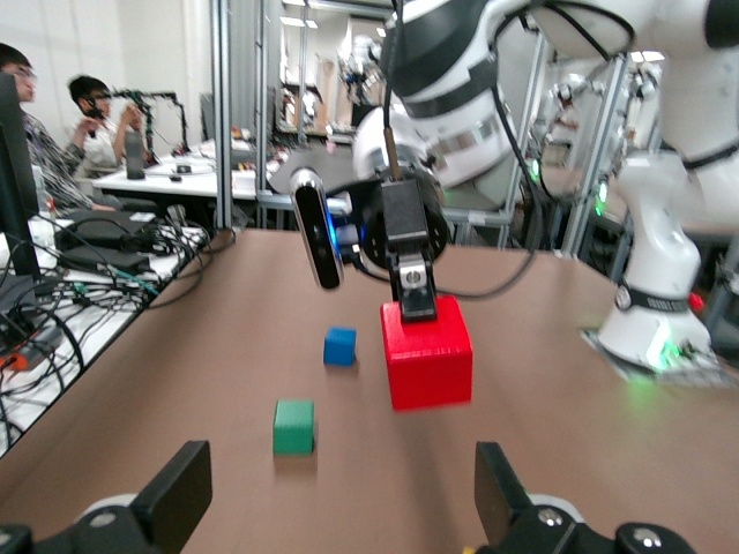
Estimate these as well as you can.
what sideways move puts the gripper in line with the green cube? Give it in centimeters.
I'd say 9.5 cm to the left.
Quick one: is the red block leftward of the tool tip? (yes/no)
No
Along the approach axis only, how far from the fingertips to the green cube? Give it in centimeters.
Roughly 39.7 cm.
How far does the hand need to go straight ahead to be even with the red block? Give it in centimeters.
It's 15.6 cm.
